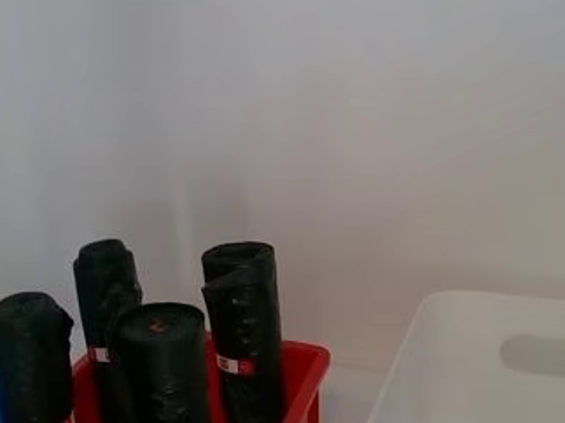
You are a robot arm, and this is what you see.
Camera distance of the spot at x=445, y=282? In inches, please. 22.2
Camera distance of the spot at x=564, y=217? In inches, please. 20.3
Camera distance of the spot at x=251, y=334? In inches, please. 17.3
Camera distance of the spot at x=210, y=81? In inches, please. 22.6
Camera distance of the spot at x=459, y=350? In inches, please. 19.5
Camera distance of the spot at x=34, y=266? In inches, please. 27.3
